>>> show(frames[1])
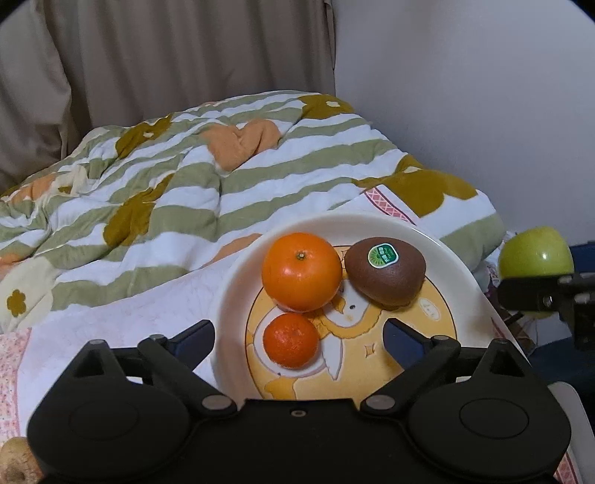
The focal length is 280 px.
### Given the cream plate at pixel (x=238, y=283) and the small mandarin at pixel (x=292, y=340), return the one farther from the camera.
The cream plate.

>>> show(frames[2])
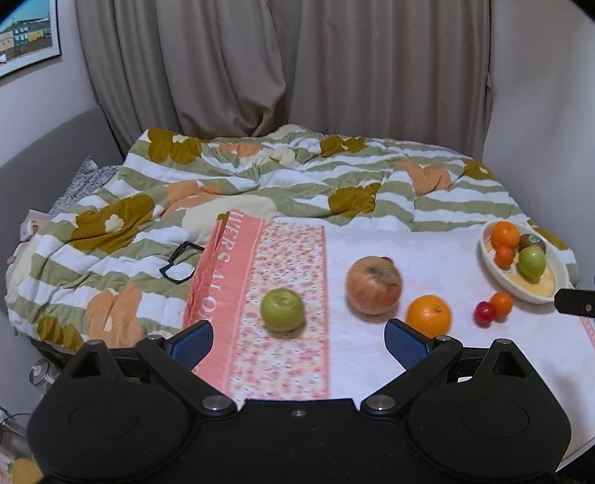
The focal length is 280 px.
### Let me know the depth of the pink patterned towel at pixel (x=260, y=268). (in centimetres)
That's 40.9 cm.

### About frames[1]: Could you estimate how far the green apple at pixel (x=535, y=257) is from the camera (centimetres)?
Somewhere near 10.5 cm.

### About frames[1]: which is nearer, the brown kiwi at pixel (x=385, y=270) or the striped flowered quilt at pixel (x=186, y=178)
Should be the brown kiwi.

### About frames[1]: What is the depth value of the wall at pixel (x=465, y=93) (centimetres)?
Estimated at 53.2 cm.

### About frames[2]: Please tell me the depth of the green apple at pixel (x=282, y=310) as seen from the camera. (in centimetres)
It's 30.5 cm away.

